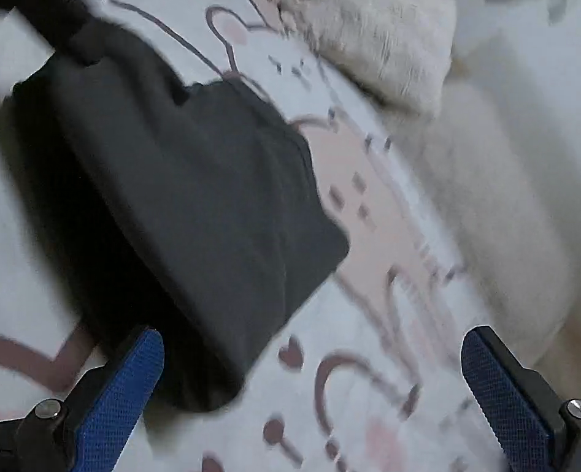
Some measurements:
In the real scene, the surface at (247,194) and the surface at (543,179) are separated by 47 inches, point to point.
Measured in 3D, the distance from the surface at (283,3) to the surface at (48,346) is 26 inches.
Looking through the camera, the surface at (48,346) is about 5 inches away.
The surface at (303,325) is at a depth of 10 inches.
